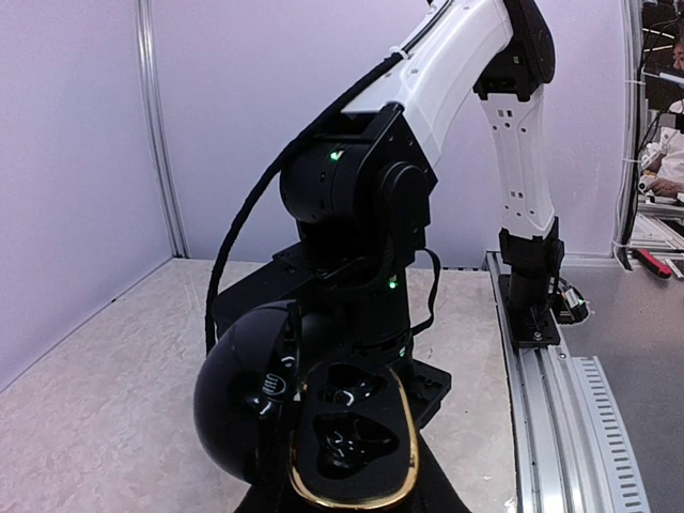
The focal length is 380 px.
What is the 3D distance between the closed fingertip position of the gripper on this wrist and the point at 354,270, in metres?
0.12

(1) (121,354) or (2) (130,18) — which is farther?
(2) (130,18)

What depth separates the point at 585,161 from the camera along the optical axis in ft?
2.00

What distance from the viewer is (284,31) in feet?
2.15

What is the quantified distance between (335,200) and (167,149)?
795mm

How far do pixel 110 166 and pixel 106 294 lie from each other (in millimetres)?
272

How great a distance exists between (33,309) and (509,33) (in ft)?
2.58

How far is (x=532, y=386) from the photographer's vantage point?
38.4 cm

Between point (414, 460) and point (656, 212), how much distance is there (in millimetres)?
1231

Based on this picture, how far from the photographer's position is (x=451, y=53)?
21.5cm

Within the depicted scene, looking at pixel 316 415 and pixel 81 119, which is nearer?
pixel 316 415

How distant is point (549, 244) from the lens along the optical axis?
44.5cm

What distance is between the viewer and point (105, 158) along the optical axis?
0.66 meters

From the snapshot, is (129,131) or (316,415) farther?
(129,131)

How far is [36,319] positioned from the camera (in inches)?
20.27

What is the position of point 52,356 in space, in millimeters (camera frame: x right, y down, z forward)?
(-492, 168, 493)

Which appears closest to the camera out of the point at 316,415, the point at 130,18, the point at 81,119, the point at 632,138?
the point at 316,415

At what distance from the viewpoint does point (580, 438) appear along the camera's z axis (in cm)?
29.9

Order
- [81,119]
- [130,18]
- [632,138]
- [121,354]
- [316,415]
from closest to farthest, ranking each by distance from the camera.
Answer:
[316,415]
[121,354]
[632,138]
[81,119]
[130,18]

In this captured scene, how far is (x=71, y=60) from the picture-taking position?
1.735 feet

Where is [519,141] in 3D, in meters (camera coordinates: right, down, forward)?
(0.195, -0.128, 0.373)

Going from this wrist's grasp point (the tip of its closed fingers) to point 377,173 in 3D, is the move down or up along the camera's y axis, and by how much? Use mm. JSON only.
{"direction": "up", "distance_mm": 93}

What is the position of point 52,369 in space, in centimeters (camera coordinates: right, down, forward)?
(-46.3, 17.8, 45.9)

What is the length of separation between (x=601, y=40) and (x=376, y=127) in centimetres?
65.6

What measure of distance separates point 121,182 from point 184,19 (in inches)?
15.53

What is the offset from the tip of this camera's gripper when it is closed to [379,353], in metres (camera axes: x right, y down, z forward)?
(0.023, 0.013, 0.152)

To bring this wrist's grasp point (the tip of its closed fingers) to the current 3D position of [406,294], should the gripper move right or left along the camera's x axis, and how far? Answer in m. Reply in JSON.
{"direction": "right", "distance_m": 0.041}
